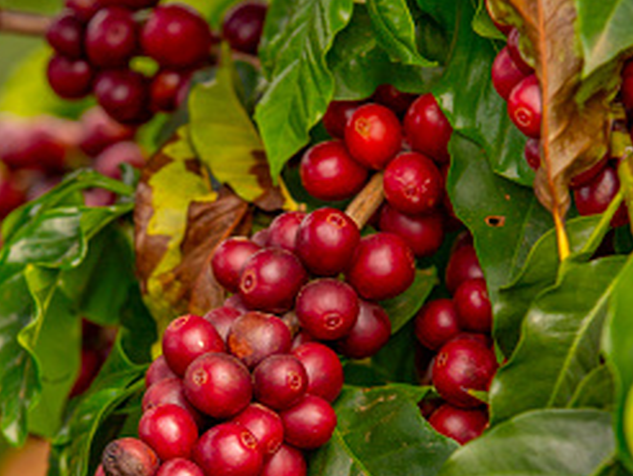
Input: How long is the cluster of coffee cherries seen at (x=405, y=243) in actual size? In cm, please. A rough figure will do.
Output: 8 centimetres.
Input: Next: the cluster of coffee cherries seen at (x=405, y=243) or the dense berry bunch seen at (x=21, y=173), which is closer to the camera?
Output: The cluster of coffee cherries.
